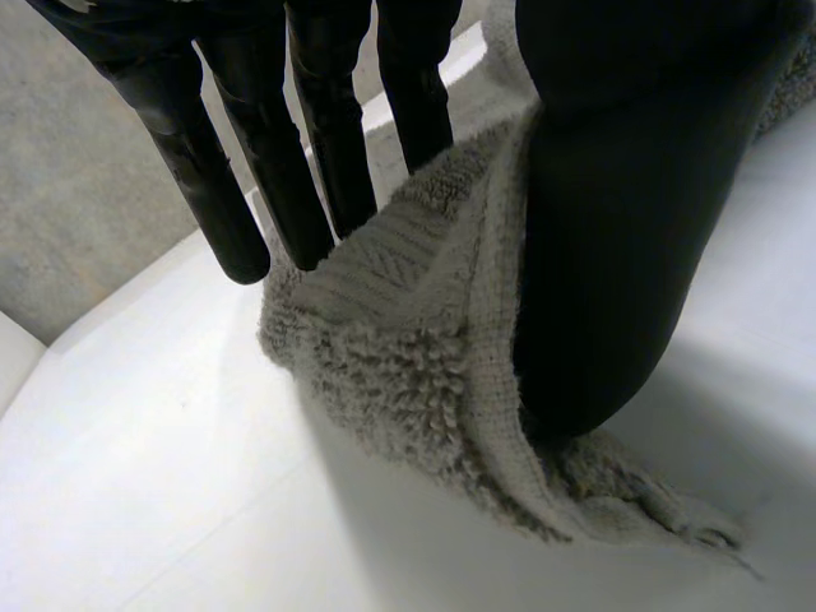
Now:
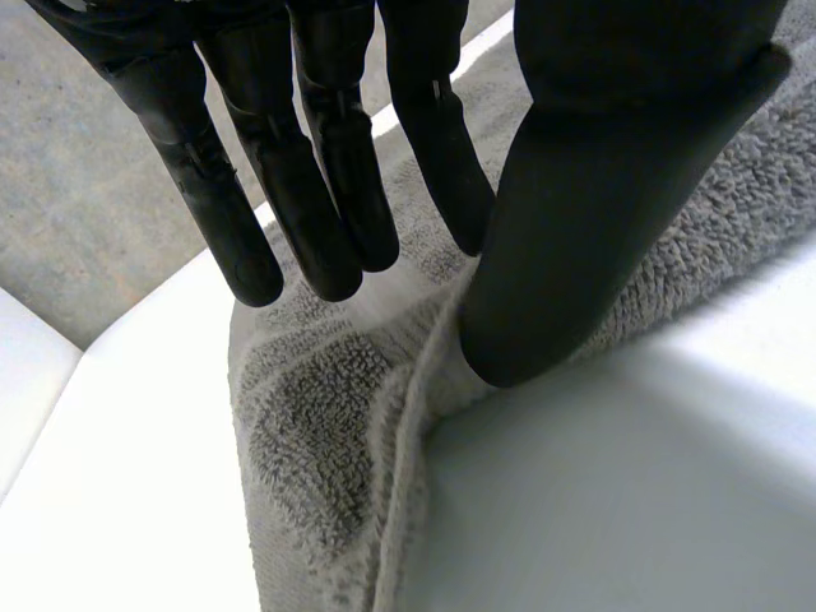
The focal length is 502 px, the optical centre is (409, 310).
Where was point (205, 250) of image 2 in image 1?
[174, 248]
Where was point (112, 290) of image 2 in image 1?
[78, 286]
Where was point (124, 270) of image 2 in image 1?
[90, 267]
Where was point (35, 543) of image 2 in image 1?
out of view
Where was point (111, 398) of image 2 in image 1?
[61, 401]
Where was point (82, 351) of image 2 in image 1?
[45, 346]
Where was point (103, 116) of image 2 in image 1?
[68, 113]
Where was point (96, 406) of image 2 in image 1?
[46, 408]
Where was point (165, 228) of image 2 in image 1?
[132, 226]
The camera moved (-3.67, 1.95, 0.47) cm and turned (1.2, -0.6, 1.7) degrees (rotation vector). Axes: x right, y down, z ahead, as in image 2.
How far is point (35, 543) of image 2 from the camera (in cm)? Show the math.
Match in image 1: out of view, so can't triangulate
Depth ≈ 28.2 cm
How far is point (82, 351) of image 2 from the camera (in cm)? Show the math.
Match in image 1: (45, 346)
Lens distortion: small
Without the rotation = (45, 346) rotated by (-1.2, 0.6, -1.7) degrees = (54, 367)
Shift in x = 54 − 82 = -28 px
Pixels from centre = 54 − 409 = -355 px
Depth = (focal length × move right − pixels from centre × move ahead) ÷ shift = (502 × (-3.67) − (-355) × 0.47) ÷ (-28) = (-1842.34 − (-166.85)) ÷ (-28) = -1675.49 ÷ (-28) = 59.8 cm
